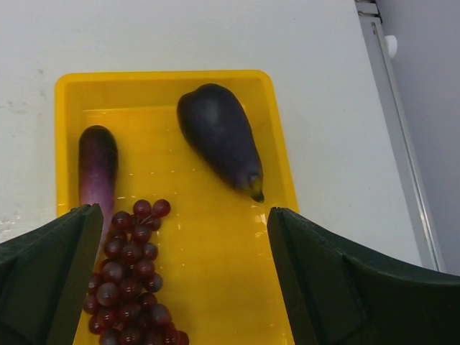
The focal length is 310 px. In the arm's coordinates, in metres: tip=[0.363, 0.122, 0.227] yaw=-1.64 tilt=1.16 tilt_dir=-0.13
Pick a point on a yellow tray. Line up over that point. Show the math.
Yellow tray: at (220, 292)
Going straight down, the gripper lands at: (158, 240)
Gap right in the picture ≈ 0.071 m
Gap up in the picture ≈ -0.058 m
Picture right, in the arm's axes = (cos(yaw), sin(yaw)) = (cos(-1.64), sin(-1.64)) = (-0.069, -0.998)
Picture up, in the arm's axes = (-sin(yaw), cos(yaw)) = (0.998, -0.069)
Move = gap right × picture right + gap up × picture up = 0.071 × (-0.069, -0.998) + (-0.058) × (0.998, -0.069) = (-0.063, -0.067) m
Target = tip + move = (0.363, 0.122) + (-0.063, -0.067) = (0.300, 0.055) m
Distance to move = √((-0.063)² + (-0.067)²) = 0.092 m
Lined up before moving (within 0.02 m)? 0.092 ≥ 0.02, so no
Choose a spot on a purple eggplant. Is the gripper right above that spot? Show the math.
Purple eggplant: at (213, 122)
Going straight down, the gripper lands at: (158, 240)
Gap right in the picture ≈ 0.053 m
Gap up in the picture ≈ 0.121 m
Picture right, in the arm's axes = (cos(yaw), sin(yaw)) = (cos(-1.64), sin(-1.64)) = (-0.069, -0.998)
Picture up, in the arm's axes = (-sin(yaw), cos(yaw)) = (0.998, -0.069)
Move = gap right × picture right + gap up × picture up = 0.053 × (-0.069, -0.998) + 0.121 × (0.998, -0.069) = (0.117, -0.061) m
Target = tip + move = (0.363, 0.122) + (0.117, -0.061) = (0.480, 0.061) m
Distance to move = √(0.117² + (-0.061)²) = 0.132 m
Lined up (within 0.02 m)? 0.132 ≥ 0.02, so no
